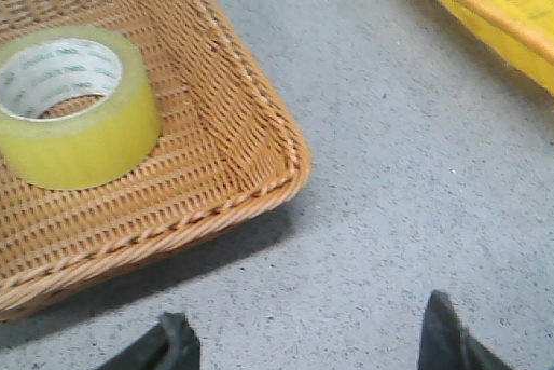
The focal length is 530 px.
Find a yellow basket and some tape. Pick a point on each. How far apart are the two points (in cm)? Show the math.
Yellow basket: at (529, 31), depth ≈ 36.4 cm
Tape: at (81, 150), depth ≈ 33.4 cm
Gap in the image plane ≈ 30.5 cm
Depth gap = 36.4 - 33.4 = 3.0 cm
Total distance = √(gap in the image plane² + depth gap²) = √(30.5² + 3.0²) = 30.6 cm
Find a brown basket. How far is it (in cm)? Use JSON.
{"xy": [230, 156], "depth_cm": 38.0}
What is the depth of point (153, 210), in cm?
35.4
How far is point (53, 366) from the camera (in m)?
0.307
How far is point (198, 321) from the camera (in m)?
0.324
